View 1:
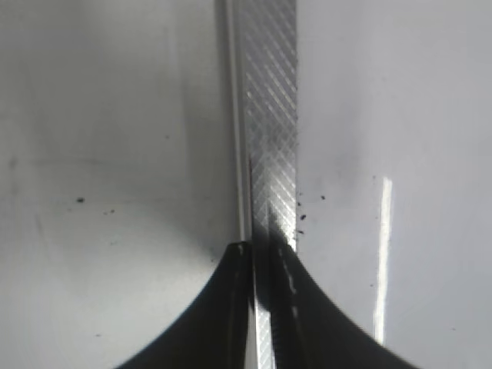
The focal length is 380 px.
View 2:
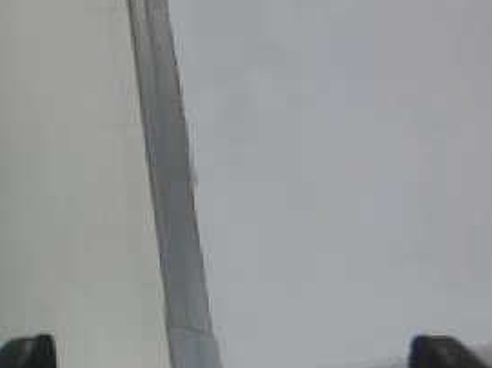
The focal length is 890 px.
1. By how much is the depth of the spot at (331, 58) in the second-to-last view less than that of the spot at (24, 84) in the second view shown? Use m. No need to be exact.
0.32 m.
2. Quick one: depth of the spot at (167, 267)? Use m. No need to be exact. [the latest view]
Around 0.42 m.
